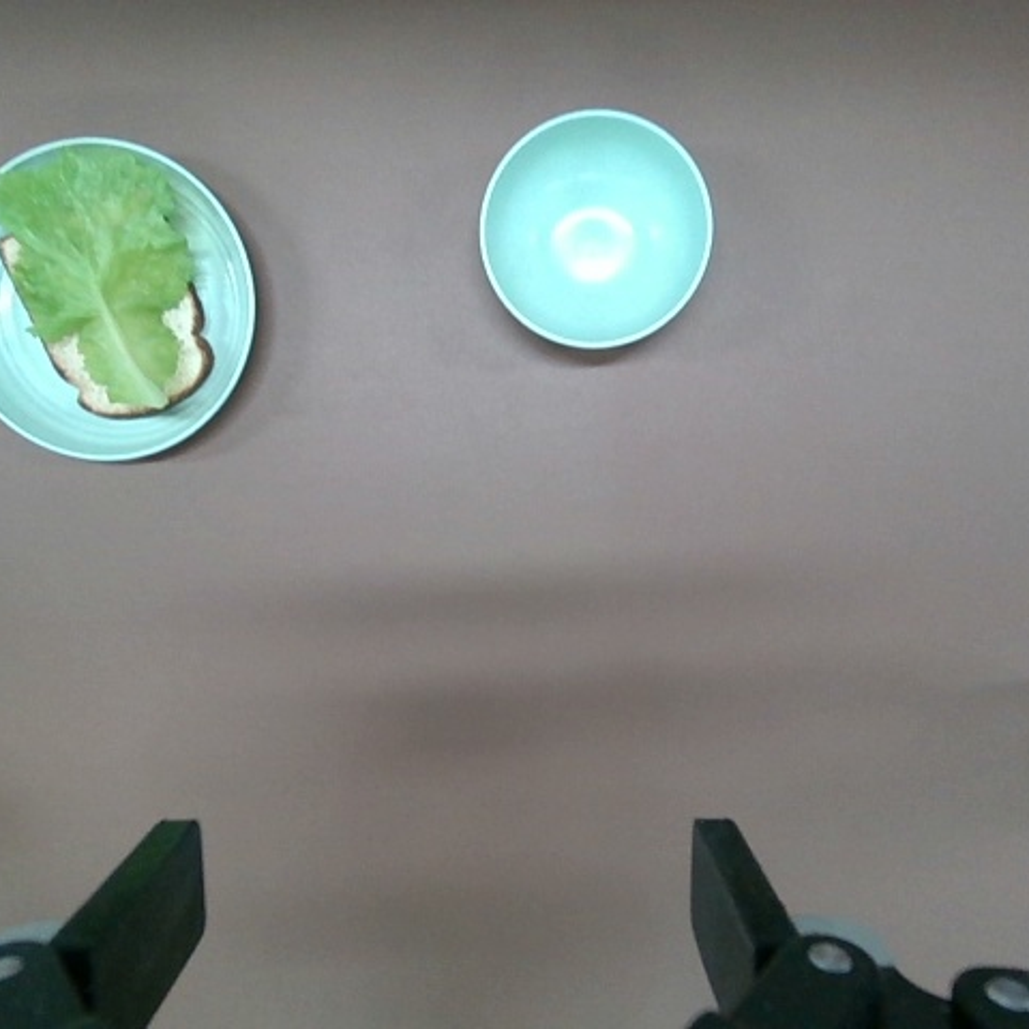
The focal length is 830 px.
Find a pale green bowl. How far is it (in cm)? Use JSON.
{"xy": [597, 219], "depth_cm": 52.0}
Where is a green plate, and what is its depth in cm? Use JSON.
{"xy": [7, 365], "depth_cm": 53.8}
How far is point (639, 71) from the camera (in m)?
0.519
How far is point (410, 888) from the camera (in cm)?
58.8
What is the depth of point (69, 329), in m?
0.519
